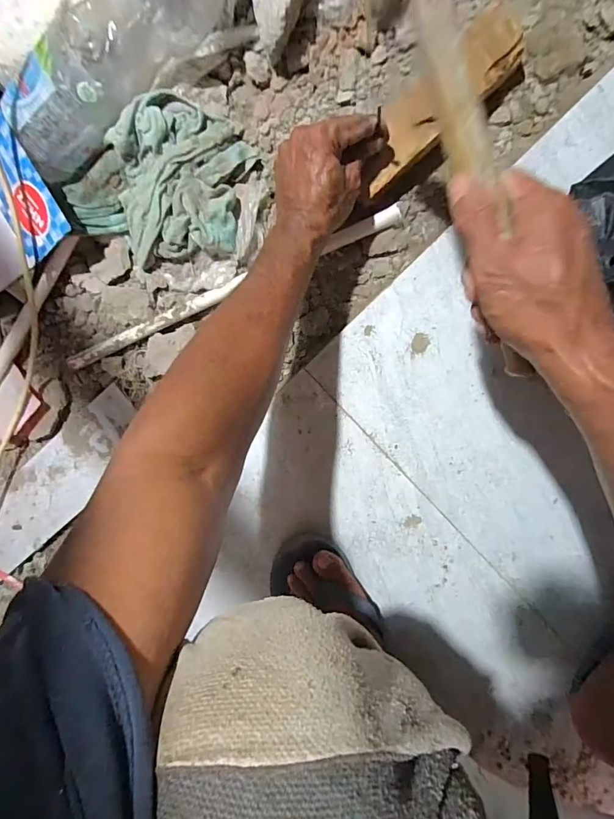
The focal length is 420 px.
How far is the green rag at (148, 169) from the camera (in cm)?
47.0
